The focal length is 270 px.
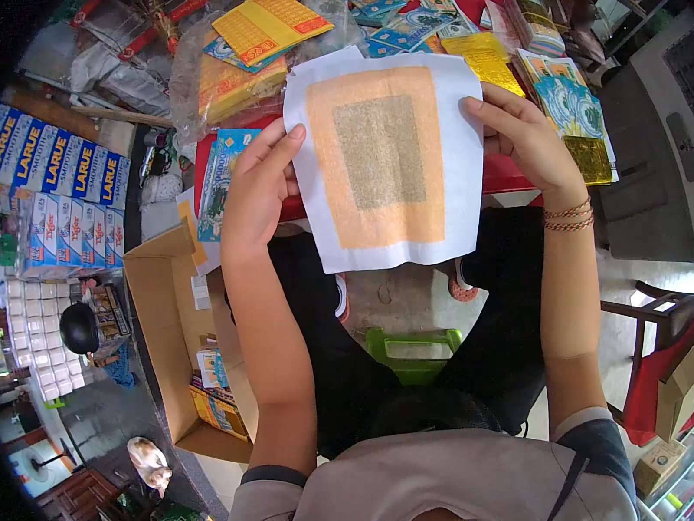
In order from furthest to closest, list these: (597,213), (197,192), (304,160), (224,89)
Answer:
(597,213) > (197,192) > (224,89) > (304,160)

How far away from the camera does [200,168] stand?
32.5 cm

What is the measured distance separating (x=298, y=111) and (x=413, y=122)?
104 mm

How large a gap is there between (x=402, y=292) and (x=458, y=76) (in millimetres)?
646

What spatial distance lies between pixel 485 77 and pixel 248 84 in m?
0.301

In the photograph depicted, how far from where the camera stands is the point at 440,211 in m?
0.250

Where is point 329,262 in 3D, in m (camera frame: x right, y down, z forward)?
(-0.020, 0.002, 0.306)

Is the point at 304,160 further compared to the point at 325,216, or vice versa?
the point at 325,216

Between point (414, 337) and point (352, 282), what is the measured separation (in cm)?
25.0

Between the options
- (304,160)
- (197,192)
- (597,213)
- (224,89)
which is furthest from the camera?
(597,213)

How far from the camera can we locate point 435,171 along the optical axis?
0.230 metres

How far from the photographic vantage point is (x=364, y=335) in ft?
2.533

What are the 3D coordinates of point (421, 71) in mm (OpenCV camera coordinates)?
(62, -172, 191)

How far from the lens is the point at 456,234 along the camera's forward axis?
0.876 ft

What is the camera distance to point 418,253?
0.282m

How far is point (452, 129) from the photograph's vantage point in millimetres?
207

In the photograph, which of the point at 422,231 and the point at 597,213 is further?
the point at 597,213

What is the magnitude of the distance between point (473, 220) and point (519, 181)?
12.2cm

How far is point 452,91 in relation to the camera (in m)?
0.189

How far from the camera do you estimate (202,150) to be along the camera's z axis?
1.069ft

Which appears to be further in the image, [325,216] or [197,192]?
[197,192]

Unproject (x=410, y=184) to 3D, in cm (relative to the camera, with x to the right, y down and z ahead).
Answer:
(6.0, -7.2, 24.3)

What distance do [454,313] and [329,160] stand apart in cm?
63.9
